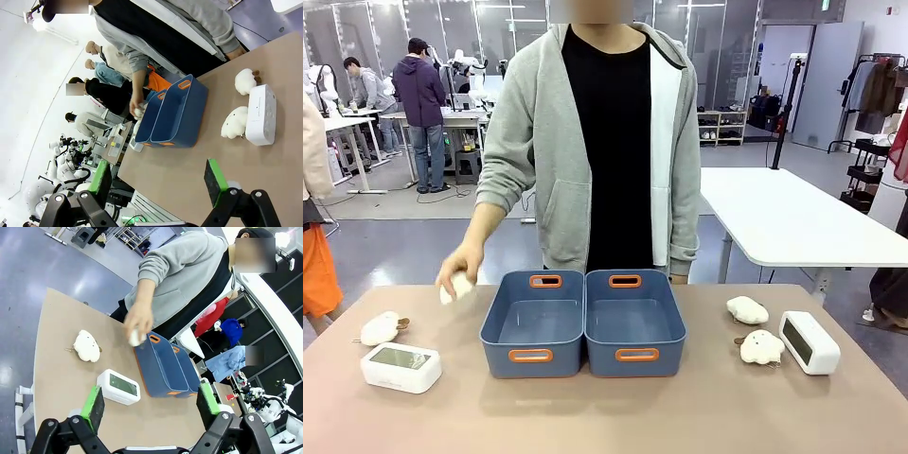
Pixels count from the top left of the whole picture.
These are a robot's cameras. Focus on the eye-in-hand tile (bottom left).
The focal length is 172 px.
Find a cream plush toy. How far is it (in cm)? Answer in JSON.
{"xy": [87, 346], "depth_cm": 46.5}
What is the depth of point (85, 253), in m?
2.599
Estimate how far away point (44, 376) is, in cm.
34.9
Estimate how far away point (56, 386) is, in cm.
36.1
